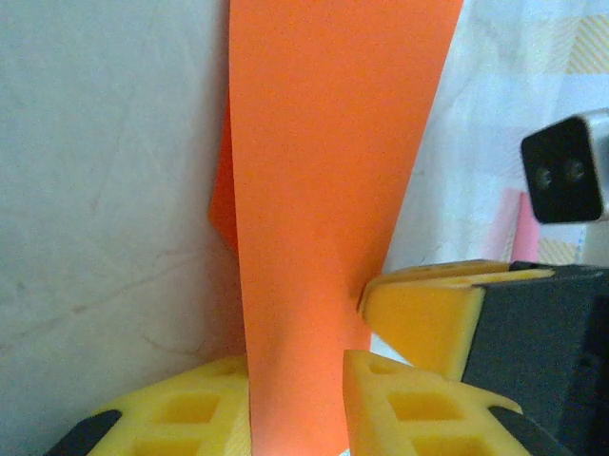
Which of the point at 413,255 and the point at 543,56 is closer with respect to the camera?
the point at 413,255

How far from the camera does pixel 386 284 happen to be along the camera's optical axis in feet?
0.438

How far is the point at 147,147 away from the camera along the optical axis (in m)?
0.065

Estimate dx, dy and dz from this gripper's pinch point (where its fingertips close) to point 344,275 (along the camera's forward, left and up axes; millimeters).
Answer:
(38, -15, 19)

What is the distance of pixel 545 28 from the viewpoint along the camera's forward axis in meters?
0.334

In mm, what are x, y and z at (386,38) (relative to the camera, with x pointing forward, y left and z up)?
(117, -28, 60)

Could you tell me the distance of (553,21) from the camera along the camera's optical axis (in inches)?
13.86

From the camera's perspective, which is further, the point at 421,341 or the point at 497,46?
the point at 497,46

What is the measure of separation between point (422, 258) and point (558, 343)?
0.094 m

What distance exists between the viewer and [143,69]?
6.1 centimetres

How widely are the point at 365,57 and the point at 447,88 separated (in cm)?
8.0

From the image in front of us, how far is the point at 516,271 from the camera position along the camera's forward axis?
151 millimetres

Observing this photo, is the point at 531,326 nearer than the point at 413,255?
Yes

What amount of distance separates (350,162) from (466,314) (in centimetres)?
5.8

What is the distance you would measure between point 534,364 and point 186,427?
10.4 centimetres

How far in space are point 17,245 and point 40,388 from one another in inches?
0.97

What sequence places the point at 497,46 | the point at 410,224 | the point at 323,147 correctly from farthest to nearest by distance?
the point at 497,46 > the point at 410,224 > the point at 323,147

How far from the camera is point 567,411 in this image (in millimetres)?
115

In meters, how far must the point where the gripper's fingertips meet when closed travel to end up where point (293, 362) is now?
0.022

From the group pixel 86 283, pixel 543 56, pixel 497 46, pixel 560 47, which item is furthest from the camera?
pixel 560 47

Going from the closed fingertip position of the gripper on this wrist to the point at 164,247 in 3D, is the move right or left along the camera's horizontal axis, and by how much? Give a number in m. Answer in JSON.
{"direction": "left", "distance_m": 0.027}

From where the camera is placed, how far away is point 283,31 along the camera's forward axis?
82 millimetres

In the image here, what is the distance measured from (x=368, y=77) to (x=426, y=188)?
0.276ft

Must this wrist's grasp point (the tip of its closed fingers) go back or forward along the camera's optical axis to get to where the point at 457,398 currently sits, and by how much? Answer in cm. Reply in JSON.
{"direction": "back", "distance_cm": 2.7}

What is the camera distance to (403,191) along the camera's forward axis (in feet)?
0.512

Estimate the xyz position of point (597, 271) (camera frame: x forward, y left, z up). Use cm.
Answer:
(11.9, -9.6, -1.4)

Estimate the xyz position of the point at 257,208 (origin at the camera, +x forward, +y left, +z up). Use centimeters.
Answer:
(8.8, 1.0, 0.5)
